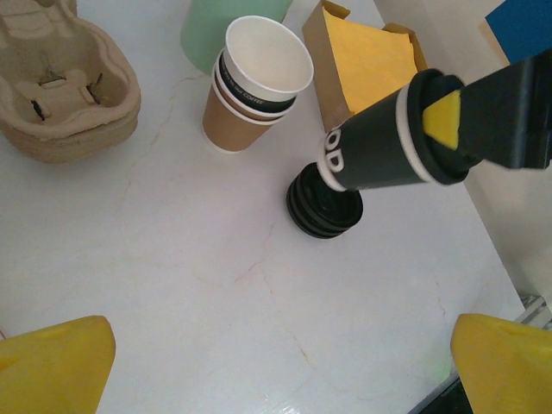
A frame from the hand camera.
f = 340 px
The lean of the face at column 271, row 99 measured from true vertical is 1 deg.
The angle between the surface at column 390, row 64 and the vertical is 88 deg.
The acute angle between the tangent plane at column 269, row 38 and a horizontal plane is 44 deg.
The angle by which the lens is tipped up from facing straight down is 33 deg.
